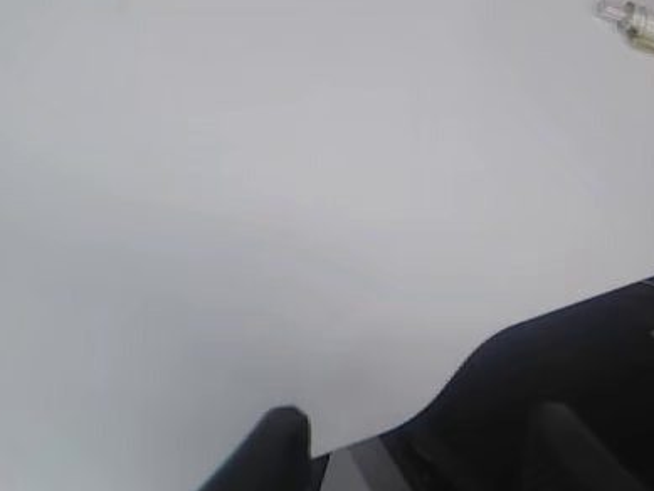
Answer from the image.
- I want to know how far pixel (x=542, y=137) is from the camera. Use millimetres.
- 331 mm
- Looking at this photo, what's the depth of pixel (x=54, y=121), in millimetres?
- 309 mm
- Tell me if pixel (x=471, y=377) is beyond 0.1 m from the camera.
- yes
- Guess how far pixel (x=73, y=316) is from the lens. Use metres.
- 0.314 m
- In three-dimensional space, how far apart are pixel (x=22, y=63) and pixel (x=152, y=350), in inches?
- 4.4 in
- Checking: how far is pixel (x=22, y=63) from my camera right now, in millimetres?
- 307 mm
